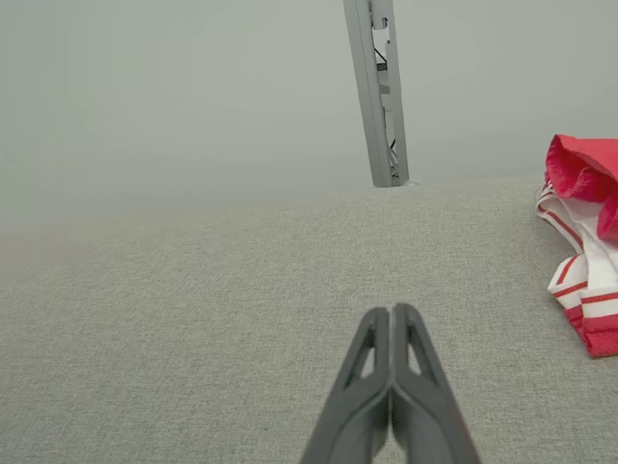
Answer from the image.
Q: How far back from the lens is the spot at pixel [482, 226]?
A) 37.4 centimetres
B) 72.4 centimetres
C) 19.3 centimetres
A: A
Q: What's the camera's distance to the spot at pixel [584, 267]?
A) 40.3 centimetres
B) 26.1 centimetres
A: B
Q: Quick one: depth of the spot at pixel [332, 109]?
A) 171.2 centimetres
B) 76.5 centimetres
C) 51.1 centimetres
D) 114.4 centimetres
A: B
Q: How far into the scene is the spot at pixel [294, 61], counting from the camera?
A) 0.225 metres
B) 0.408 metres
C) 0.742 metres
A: C
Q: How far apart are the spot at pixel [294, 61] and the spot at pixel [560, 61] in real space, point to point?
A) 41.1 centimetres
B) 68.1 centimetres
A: A
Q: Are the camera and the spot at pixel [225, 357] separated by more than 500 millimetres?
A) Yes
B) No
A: B
